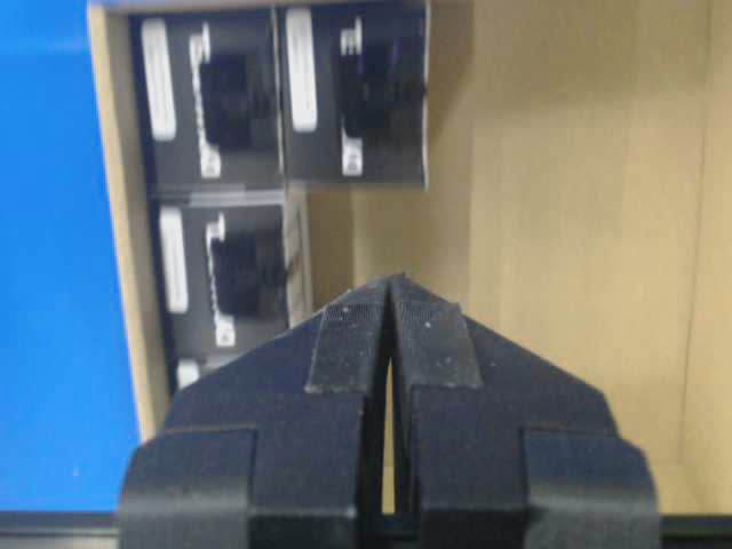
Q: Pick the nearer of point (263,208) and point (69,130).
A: point (263,208)
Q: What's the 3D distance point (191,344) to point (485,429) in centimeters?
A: 20.9 cm
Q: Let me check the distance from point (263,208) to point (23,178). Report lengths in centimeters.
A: 12.5 cm
